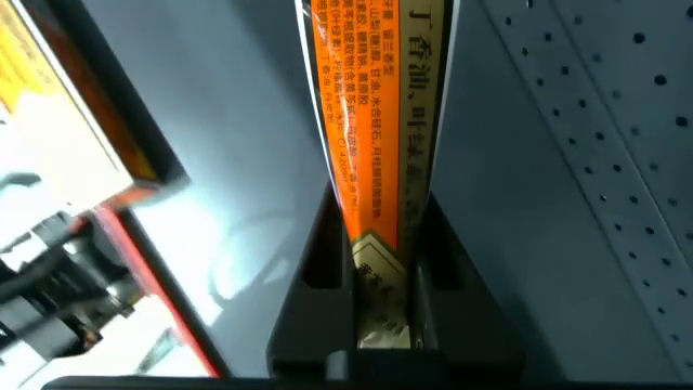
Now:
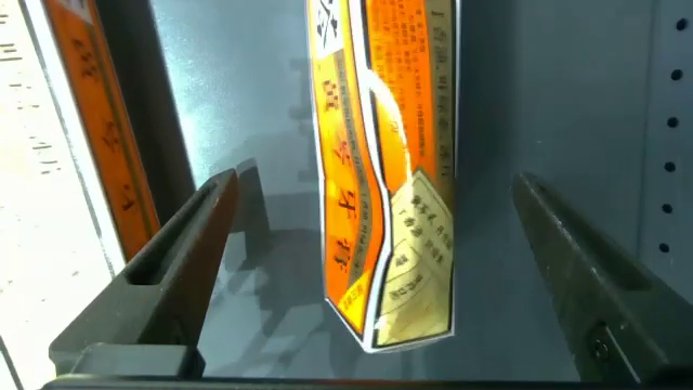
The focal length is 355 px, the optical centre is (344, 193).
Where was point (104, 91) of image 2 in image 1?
[74, 60]
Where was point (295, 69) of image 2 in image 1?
[186, 28]
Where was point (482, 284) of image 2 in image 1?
hidden
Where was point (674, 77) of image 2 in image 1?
out of view
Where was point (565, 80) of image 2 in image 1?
out of view
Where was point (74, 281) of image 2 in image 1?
[78, 147]
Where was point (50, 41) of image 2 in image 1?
[37, 34]
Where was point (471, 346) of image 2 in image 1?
hidden
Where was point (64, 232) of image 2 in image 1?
[67, 123]
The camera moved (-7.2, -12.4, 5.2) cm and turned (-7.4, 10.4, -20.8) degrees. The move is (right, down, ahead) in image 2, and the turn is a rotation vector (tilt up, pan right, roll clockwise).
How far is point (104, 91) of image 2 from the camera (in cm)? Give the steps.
Match in image 1: (74, 60)
Lens distortion: small
With the camera's turn undone = (74, 60) rotated by (7.4, -10.4, 20.8) degrees = (22, -151)
Shift in y = -151 − 91 = -242 px
Pixels from centre = -151 − 193 = -344 px
Depth = (focal length × move down − pixels from centre × move ahead) / shift = (355 × (-12.4) − (-344) × 5.2) / (-242) = (-4402 − (-1788.8)) / (-242) = -2613.2 / (-242) = 10.8 cm
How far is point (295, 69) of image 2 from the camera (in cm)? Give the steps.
Match in image 1: (186, 28)
Lens distortion: small
With the camera's turn undone = (186, 28) rotated by (7.4, -10.4, 20.8) degrees = (179, -118)
Shift in y = -118 − 69 = -187 px
Pixels from centre = -118 − 193 = -311 px
Depth = (focal length × move down − pixels from centre × move ahead) / shift = (355 × (-12.4) − (-311) × 5.2) / (-187) = (-4402 − (-1617.2)) / (-187) = -2784.8 / (-187) = 14.9 cm
